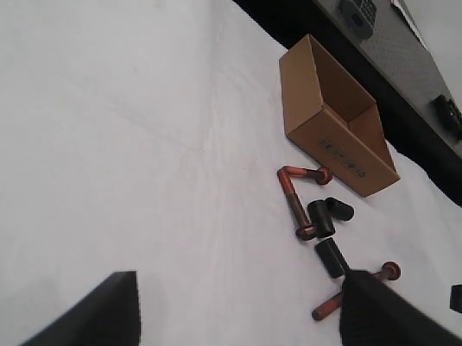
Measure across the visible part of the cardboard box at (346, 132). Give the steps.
Real span ≈ 20.4 cm
Edge pixels: (280, 66), (395, 181)
Span in the image = √((395 − 280)² + (181 − 66)²) = 163 px
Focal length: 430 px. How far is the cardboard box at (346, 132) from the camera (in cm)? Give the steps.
Distance = focal length × real span ÷ span in the image = 430 × 20.4 ÷ 163 = 53.8 cm
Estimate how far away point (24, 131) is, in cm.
24.5
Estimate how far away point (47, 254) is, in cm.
21.9
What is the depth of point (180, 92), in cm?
36.6
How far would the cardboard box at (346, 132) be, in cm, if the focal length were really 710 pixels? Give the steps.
Distance = focal length × real span ÷ span in the image = 710 × 20.4 ÷ 163 = 88.9 cm
